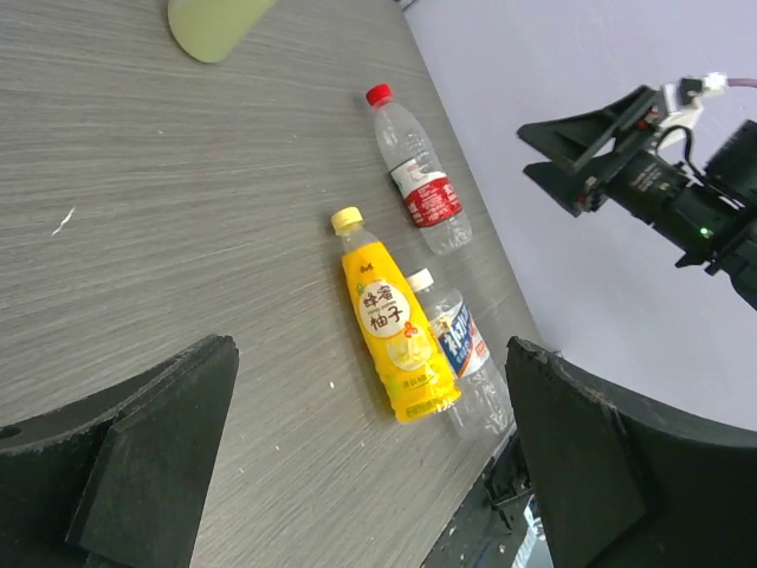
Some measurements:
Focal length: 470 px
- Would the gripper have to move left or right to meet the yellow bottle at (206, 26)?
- Left, as far as I can tell.
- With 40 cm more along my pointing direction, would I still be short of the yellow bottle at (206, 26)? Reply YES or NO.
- NO
